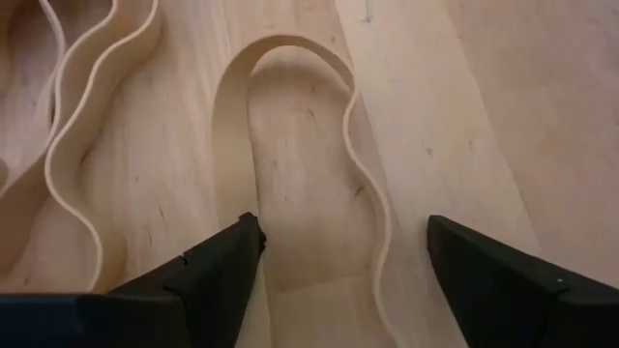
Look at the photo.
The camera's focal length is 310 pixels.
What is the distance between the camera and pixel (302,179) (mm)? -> Pixel (302,179) sits about 104 mm away.
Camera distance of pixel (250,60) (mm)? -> 109 mm or so.
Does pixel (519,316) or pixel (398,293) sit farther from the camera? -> Pixel (398,293), it's more distant.
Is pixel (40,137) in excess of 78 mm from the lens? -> yep
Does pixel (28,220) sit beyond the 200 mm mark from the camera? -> nope
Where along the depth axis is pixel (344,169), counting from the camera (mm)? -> Looks like 102 mm.
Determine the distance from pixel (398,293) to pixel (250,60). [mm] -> Just about 90 mm.
